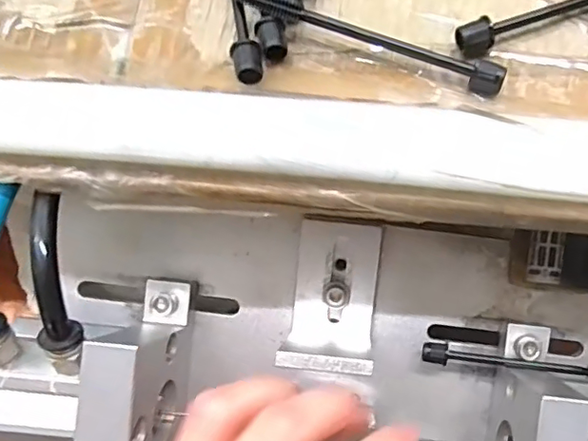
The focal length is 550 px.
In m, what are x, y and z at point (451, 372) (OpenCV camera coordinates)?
(0.076, 0.074, 0.254)

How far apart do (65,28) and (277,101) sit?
9.2 centimetres

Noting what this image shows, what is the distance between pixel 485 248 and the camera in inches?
10.07

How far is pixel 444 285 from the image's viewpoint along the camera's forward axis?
10.11 inches

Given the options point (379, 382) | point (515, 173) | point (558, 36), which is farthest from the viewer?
point (379, 382)

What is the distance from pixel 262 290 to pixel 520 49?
0.505 feet

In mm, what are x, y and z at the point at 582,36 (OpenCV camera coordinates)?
(106, -68, 195)

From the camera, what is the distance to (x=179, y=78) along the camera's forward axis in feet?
0.688

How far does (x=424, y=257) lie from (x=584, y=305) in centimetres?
8.1

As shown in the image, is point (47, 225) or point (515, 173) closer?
point (515, 173)

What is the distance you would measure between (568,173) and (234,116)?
0.111 meters

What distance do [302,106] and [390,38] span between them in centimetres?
4.9

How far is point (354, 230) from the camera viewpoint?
25.7 centimetres

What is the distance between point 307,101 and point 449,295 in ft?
0.405

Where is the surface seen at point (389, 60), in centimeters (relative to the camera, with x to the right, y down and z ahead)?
(3.6, -5.8, 20.4)

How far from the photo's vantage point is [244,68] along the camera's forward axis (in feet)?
0.643

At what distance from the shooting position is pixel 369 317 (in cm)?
25.6

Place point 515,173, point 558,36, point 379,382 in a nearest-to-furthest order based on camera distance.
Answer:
point 515,173 < point 558,36 < point 379,382

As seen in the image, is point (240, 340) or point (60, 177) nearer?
point (60, 177)

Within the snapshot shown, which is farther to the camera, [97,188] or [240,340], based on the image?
[240,340]

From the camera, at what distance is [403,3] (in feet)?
0.695

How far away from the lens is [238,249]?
272 mm

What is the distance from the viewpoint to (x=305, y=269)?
26.1cm
